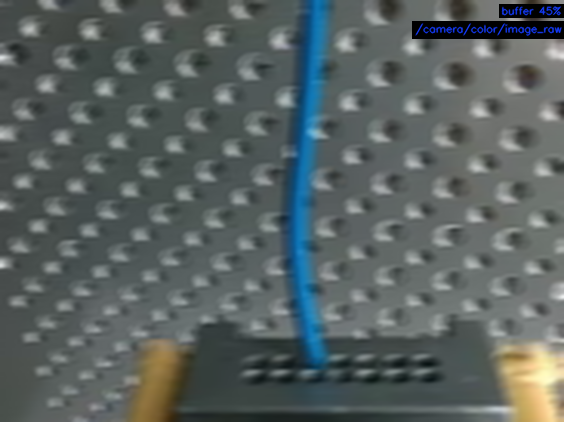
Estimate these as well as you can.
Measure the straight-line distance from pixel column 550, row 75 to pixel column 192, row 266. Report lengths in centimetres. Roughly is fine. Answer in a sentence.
Taking depth into account, pixel column 550, row 75 and pixel column 192, row 266 are 15 cm apart.

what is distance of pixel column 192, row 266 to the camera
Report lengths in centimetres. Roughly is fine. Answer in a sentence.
The distance between the lens and pixel column 192, row 266 is 34 cm.

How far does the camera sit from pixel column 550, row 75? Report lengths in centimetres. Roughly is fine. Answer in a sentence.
The photo places pixel column 550, row 75 at a depth of 26 cm.

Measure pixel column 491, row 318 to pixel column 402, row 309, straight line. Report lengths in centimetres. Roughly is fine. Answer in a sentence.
Pixel column 402, row 309 lies at a distance from pixel column 491, row 318 of about 3 cm.

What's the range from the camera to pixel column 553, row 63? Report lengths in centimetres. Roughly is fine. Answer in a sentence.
The range from the camera to pixel column 553, row 63 is 26 cm.

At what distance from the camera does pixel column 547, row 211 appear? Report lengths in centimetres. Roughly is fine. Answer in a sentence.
Pixel column 547, row 211 lies at roughly 29 cm from the camera.

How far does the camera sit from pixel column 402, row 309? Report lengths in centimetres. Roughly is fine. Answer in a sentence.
Pixel column 402, row 309 is at a depth of 33 cm.

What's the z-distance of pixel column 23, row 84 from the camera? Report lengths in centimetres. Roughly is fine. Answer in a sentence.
Pixel column 23, row 84 sits 31 cm from the camera.

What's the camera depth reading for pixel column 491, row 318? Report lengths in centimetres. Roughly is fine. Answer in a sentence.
Relative to the camera, pixel column 491, row 318 sits at a depth of 33 cm.

